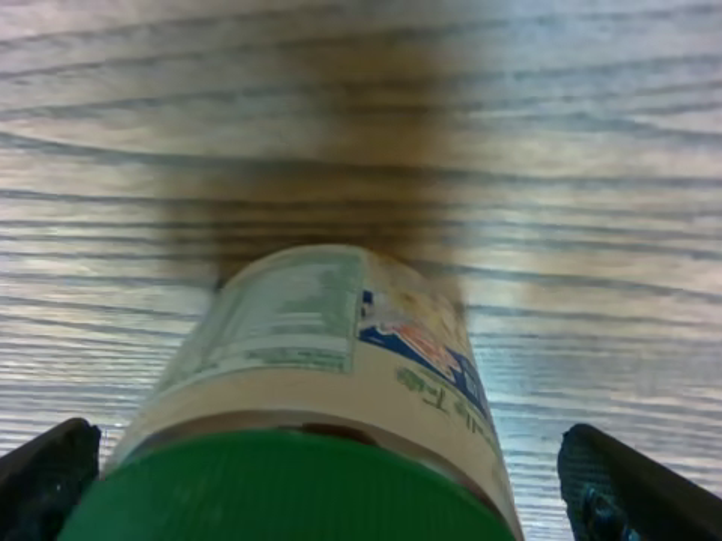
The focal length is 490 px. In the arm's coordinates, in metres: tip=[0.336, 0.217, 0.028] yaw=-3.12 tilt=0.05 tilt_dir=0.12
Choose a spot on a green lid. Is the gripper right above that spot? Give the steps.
Green lid: at (286, 492)
Spot straight below the gripper: (348, 349)
Offset right in the image ≈ -0.003 m
Offset up in the image ≈ 0.027 m, ignoring height (the point only appears below the landing spot because of the viewpoint)
Image right, in the arm's axes = (cos(yaw), sin(yaw)) = (cos(-3.12), sin(-3.12)) = (-1.000, -0.022)
Image up, in the arm's axes = (-sin(yaw), cos(yaw)) = (0.022, -1.000)
Move = offset right · image right + offset up · image up = -0.003 · (-1.000, -0.022) + 0.027 · (0.022, -1.000) = (0.004, -0.027) m
New position = tip + move = (0.336, 0.217) + (0.004, -0.027) = (0.340, 0.190) m
Distance to move = √(0.004² + (-0.027)²) = 0.027 m
Lined up (within 0.02 m)? 0.027 ≥ 0.02, so no
